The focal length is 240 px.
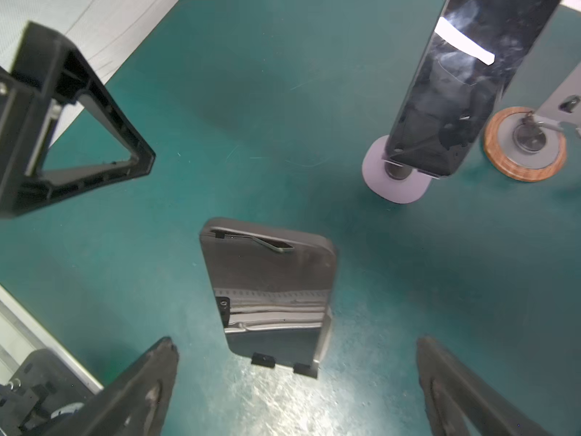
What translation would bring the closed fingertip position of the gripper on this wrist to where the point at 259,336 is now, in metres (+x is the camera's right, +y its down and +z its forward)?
(-0.021, 0.029, 0.079)

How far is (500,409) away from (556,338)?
0.992ft

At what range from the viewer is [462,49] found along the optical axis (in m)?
0.188

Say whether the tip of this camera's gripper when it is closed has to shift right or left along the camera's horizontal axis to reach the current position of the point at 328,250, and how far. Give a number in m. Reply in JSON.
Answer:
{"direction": "right", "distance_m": 0.019}

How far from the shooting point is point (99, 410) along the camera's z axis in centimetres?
6.4

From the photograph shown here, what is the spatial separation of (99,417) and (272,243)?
0.256 ft

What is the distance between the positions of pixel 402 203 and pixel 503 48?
0.156m

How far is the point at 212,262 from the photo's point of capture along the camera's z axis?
131 millimetres

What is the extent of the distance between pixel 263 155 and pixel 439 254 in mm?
241

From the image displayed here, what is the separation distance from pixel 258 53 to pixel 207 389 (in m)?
0.417

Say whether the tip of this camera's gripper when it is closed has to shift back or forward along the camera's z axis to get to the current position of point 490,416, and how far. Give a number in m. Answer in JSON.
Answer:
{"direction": "back", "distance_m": 0.032}

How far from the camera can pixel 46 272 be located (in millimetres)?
295

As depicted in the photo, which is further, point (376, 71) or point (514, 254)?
point (376, 71)

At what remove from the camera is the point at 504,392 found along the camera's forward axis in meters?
0.249

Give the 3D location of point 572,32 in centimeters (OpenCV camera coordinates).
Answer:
(40.2, -24.7, 35.3)

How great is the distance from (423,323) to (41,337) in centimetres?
43.1

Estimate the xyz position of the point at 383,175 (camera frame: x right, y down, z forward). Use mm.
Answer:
(117, -50, 311)

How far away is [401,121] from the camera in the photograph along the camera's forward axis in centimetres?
22.4

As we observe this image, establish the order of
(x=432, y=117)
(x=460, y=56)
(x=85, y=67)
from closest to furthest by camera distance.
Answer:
1. (x=85, y=67)
2. (x=460, y=56)
3. (x=432, y=117)

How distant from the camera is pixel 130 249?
298 millimetres

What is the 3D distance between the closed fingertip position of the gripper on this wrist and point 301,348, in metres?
0.095

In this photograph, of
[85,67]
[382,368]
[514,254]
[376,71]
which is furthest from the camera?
[376,71]

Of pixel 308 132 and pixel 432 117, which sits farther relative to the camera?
pixel 308 132

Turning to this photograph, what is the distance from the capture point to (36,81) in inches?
3.51

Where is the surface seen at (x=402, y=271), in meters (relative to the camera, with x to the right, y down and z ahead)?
(0.127, 0.057, 0.281)

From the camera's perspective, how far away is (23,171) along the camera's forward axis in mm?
97
